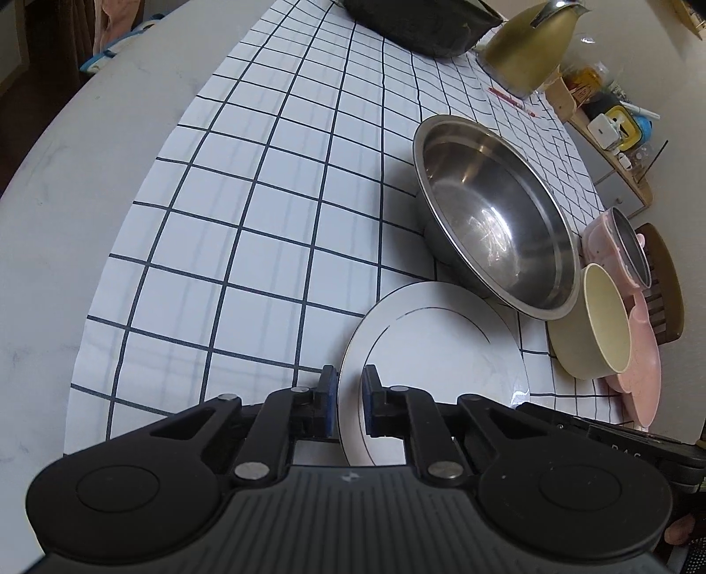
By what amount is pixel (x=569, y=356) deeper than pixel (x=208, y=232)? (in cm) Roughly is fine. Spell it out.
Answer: Seven centimetres.
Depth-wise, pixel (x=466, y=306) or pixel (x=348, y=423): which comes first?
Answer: Pixel (x=348, y=423).
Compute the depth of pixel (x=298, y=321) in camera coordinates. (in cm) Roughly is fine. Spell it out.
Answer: Nineteen centimetres.
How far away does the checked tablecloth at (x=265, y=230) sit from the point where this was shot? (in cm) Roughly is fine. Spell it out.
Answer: Twenty centimetres.
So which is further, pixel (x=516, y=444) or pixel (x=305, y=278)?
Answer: Pixel (x=305, y=278).
